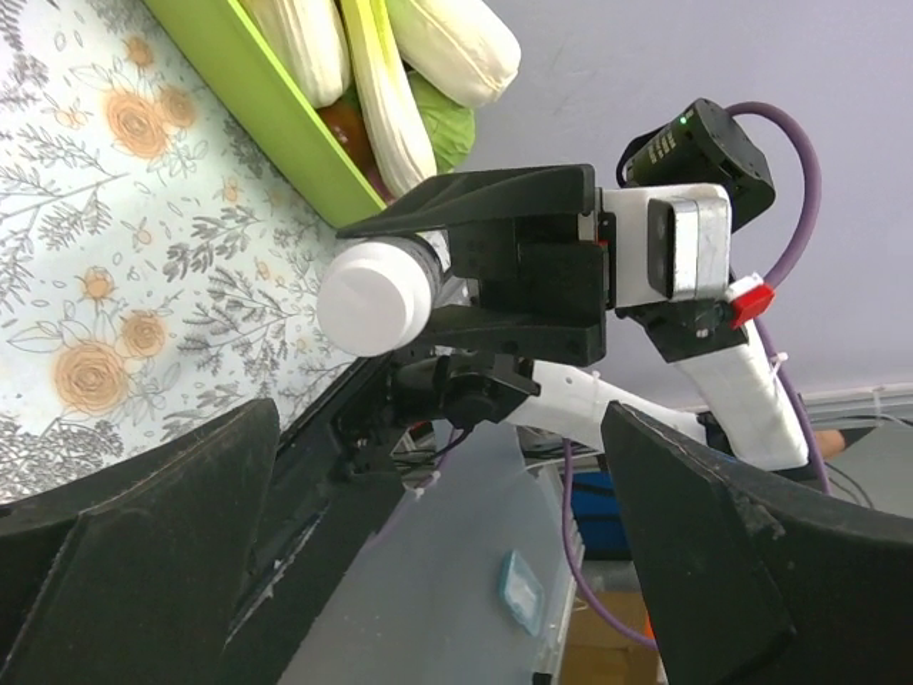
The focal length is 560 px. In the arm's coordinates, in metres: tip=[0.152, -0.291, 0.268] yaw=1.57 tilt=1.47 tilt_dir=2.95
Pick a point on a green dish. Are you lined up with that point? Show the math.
Green dish: at (214, 32)
Going straight down, the gripper lands: left of the picture
Offset right in the picture ~ 0.007 m
Offset up in the picture ~ 0.306 m
Picture right, in the arm's axes = (cos(yaw), sin(yaw)) = (cos(1.57), sin(1.57)) = (0.001, 1.000)
Picture up, in the arm's axes = (-sin(yaw), cos(yaw)) = (-1.000, 0.001)
Move = offset right * picture right + offset up * picture up = 0.007 * (0.001, 1.000) + 0.306 * (-1.000, 0.001) = (-0.306, 0.007) m
Target = tip + move = (0.152, -0.291) + (-0.306, 0.007) = (-0.154, -0.284) m
Distance to move = sqrt((-0.306)**2 + 0.007**2) = 0.306 m
Lined up (within 0.02 m)? 0.306 >= 0.02, so no
